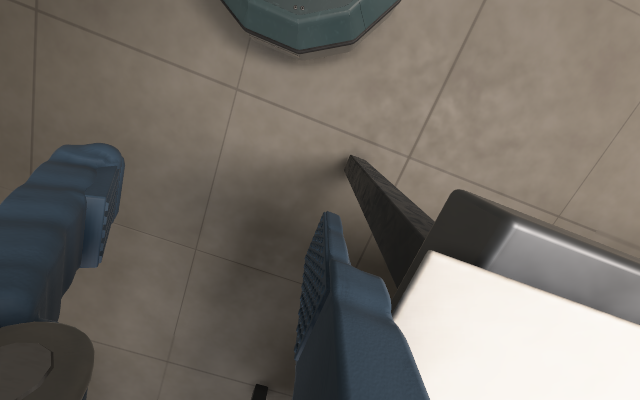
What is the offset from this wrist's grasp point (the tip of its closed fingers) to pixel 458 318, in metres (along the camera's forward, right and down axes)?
(-0.055, 0.053, 0.022)

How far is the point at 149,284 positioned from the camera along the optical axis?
1.007 metres

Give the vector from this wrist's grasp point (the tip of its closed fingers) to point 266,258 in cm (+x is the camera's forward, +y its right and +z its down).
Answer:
(82.5, -20.2, 20.6)

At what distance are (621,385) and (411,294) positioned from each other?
95 mm

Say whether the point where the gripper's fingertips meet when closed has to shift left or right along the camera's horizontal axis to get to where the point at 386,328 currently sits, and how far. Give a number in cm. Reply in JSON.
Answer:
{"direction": "right", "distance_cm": 2.1}

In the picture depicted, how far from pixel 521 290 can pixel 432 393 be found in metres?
0.054

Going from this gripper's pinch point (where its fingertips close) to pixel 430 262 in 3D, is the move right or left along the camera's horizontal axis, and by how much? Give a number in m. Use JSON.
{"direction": "right", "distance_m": 0.040}

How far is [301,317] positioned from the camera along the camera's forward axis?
9.3 cm

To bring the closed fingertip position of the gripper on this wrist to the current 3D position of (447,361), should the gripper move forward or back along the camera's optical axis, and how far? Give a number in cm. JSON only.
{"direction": "back", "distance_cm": 4.9}

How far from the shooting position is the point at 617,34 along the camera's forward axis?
739 millimetres

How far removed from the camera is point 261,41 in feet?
2.187

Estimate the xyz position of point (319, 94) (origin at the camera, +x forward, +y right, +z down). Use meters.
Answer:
(0.793, -0.002, -0.332)

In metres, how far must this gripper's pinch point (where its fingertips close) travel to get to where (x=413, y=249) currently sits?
0.144

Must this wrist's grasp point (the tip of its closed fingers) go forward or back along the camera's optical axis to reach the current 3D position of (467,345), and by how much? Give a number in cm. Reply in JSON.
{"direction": "back", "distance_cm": 5.1}

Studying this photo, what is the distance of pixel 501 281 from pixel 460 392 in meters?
0.051

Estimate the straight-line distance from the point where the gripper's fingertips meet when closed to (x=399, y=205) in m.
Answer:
0.230

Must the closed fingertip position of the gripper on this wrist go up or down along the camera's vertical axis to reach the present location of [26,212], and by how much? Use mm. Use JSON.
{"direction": "up", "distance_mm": 16}

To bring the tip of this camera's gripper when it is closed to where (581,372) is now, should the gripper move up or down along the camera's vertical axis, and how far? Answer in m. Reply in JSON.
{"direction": "down", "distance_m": 0.046}

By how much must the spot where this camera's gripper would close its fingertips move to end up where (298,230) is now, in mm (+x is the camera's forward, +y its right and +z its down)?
(789, -76, 94)

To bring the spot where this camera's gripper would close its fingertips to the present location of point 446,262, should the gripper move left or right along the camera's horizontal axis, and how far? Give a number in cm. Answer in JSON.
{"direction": "right", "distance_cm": 4.5}
